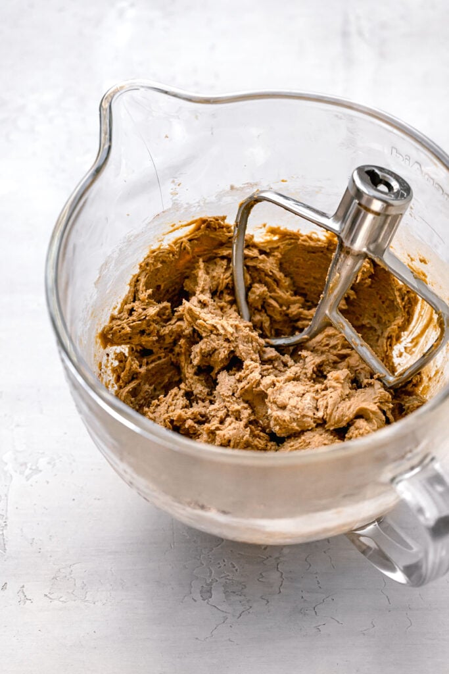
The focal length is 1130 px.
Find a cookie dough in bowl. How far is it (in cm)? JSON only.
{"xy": [231, 354], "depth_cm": 63.7}
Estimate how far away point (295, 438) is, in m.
0.610
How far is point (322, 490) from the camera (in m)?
0.531
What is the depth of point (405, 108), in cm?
84.7
